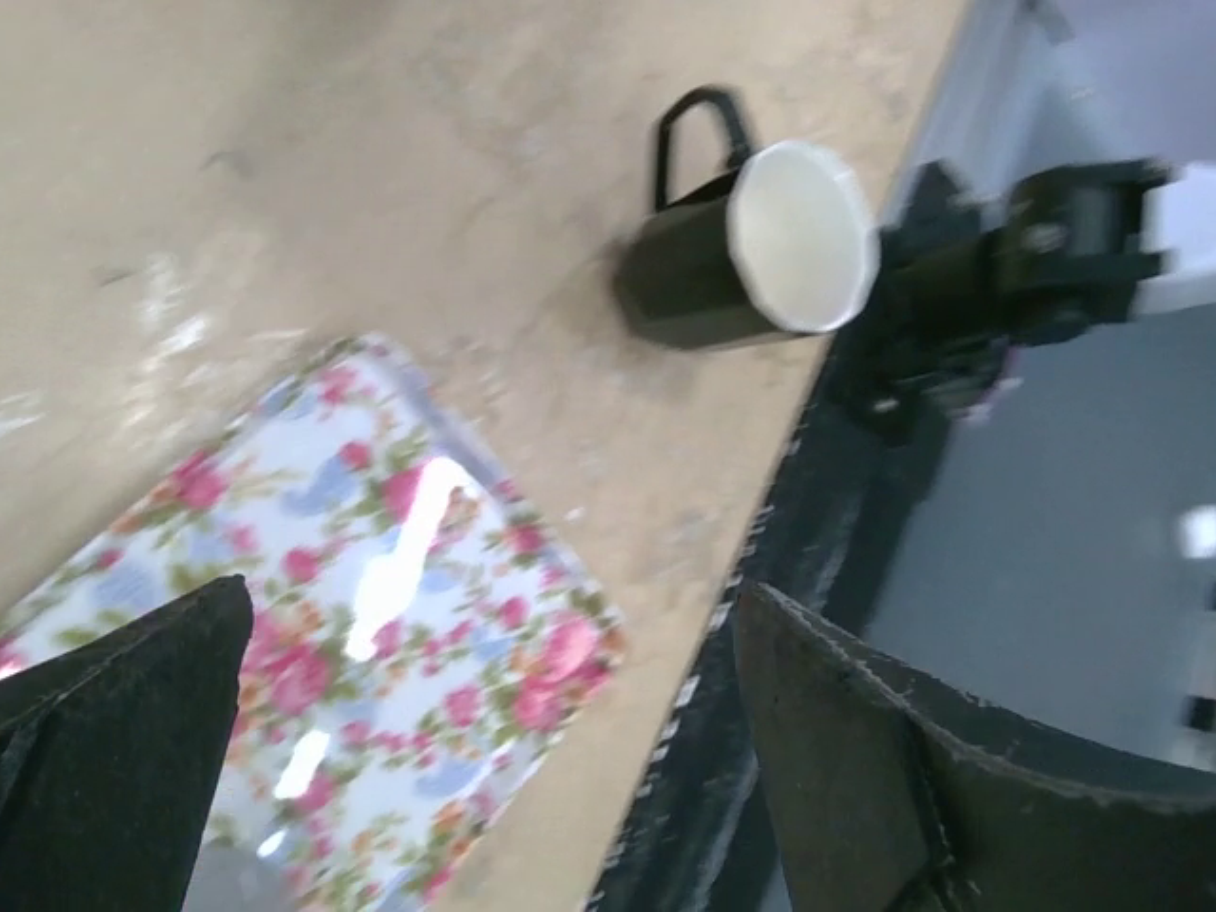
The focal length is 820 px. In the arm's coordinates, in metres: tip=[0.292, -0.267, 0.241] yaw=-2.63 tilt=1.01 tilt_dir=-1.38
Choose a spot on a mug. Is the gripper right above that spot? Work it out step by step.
Mug: at (749, 265)
Going straight down, the gripper lands at: (274, 559)
Error right in the picture ≈ 0.168 m
Error up in the picture ≈ 0.124 m
Picture right, in the arm's axes = (cos(yaw), sin(yaw)) = (cos(-2.63), sin(-2.63)) = (-0.872, -0.490)
Picture up, in the arm's axes = (-sin(yaw), cos(yaw)) = (0.490, -0.872)
Move = error right × picture right + error up × picture up = 0.168 × (-0.872, -0.490) + 0.124 × (0.490, -0.872) = (-0.086, -0.190) m
New position = tip + move = (0.292, -0.267) + (-0.086, -0.190) = (0.206, -0.457) m
Distance to move = √((-0.086)² + (-0.190)²) = 0.209 m
Lined up (within 0.02 m)? 0.209 ≥ 0.02, so no
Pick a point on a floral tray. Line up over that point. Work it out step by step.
Floral tray: at (436, 646)
Going straight down, the gripper lands at: (274, 559)
Error right in the picture ≈ 0.076 m
Error up in the picture ≈ -0.040 m
Picture right, in the arm's axes = (cos(yaw), sin(yaw)) = (cos(-2.63), sin(-2.63)) = (-0.872, -0.490)
Picture up, in the arm's axes = (-sin(yaw), cos(yaw)) = (0.490, -0.872)
Move = error right × picture right + error up × picture up = 0.076 × (-0.872, -0.490) + (-0.040) × (0.490, -0.872) = (-0.086, -0.002) m
New position = tip + move = (0.292, -0.267) + (-0.086, -0.002) = (0.206, -0.269) m
Distance to move = √((-0.086)² + (-0.002)²) = 0.086 m
Lined up before the move (within 0.02 m)? 0.086 ≥ 0.02, so no
